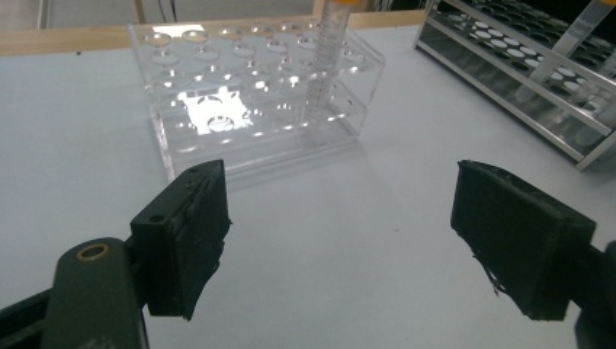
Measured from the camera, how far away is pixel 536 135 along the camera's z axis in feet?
1.04

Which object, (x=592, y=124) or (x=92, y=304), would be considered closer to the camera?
(x=92, y=304)

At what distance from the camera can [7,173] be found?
0.644 feet

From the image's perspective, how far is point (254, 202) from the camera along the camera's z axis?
0.21 m

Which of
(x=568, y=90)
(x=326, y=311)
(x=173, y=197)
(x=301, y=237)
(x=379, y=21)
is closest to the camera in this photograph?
(x=173, y=197)

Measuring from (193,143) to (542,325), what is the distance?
23.2 cm

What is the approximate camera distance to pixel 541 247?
67 mm

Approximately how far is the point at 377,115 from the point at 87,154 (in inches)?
9.33

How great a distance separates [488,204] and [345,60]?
158 millimetres

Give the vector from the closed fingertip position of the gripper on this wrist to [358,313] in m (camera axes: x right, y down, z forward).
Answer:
(0.017, 0.073, 0.058)

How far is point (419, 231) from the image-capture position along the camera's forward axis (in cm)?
21.3

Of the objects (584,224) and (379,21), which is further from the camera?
(379,21)

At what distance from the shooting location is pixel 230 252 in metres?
0.18

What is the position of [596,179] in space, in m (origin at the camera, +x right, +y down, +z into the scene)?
(0.260, 0.004, 0.282)

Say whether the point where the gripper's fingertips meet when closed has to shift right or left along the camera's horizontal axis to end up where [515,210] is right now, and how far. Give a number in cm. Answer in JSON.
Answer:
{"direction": "right", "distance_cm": 4.0}

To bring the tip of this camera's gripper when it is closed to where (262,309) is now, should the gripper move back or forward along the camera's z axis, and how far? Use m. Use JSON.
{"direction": "forward", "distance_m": 0.052}

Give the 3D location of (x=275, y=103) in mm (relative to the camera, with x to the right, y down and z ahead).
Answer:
(-21, -46, 206)

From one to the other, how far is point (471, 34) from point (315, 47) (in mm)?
256

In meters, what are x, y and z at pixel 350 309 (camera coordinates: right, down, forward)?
(0.023, 0.073, 0.170)

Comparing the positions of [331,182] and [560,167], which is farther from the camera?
[560,167]

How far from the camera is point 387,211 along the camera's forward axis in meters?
0.22

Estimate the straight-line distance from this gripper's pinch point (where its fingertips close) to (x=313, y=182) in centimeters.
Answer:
11.9

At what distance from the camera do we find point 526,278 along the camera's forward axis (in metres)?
0.07

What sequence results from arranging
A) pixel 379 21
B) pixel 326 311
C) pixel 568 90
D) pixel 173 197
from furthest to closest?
1. pixel 379 21
2. pixel 568 90
3. pixel 326 311
4. pixel 173 197

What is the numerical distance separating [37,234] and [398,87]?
326 mm

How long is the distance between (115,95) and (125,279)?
26.1 cm

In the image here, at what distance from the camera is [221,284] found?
0.17m
